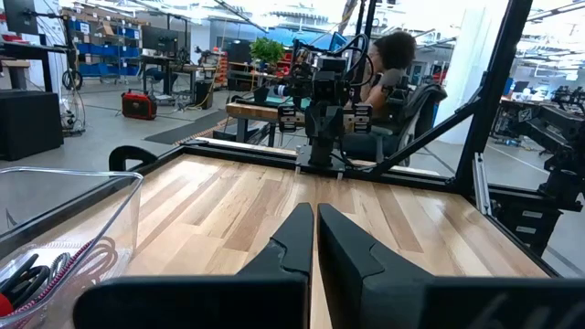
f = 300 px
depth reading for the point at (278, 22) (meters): 4.99
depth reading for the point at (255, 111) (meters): 1.73
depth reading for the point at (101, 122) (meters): 3.97
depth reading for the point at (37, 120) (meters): 2.76
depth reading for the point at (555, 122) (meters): 0.76
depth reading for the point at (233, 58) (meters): 5.18
